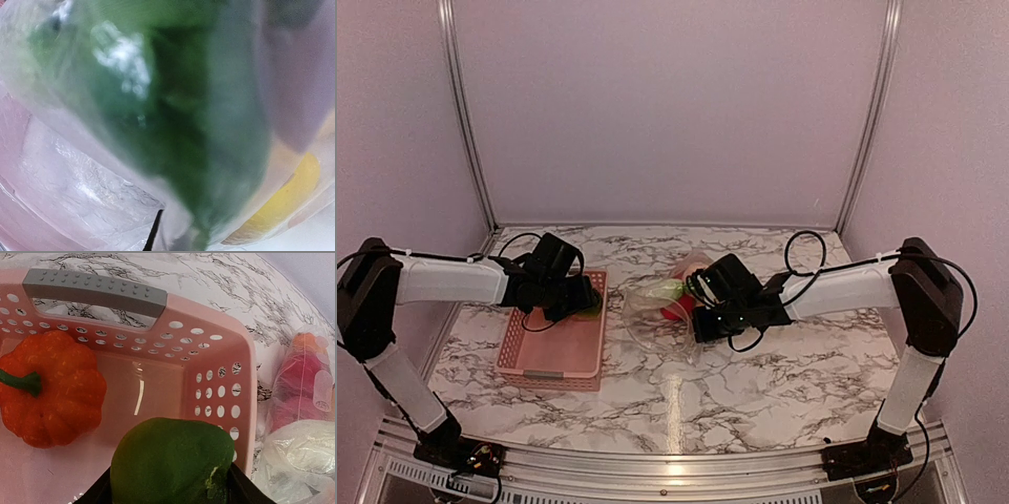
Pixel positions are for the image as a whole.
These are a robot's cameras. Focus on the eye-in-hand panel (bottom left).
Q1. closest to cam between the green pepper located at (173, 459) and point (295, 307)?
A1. The green pepper located at (173, 459).

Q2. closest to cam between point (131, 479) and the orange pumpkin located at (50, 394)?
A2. Point (131, 479).

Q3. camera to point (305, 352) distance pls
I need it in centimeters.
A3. About 19.9 centimeters.

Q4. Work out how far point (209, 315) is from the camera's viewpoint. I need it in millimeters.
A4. About 98 millimeters.

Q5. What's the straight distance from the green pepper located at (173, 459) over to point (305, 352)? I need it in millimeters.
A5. About 242 millimeters.

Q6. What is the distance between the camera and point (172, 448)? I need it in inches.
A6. About 2.9 inches.

